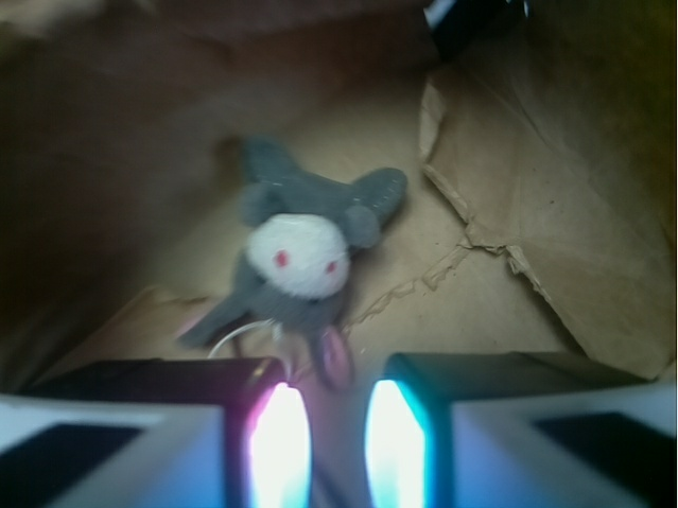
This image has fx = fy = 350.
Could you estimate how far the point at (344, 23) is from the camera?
0.129 meters.
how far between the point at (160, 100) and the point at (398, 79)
0.095 meters.
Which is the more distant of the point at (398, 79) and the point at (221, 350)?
The point at (398, 79).
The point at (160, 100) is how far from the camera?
0.109 meters.
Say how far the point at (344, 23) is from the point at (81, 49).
0.091 meters.
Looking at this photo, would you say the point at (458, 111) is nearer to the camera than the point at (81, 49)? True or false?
False.
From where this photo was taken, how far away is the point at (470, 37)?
0.140 meters.
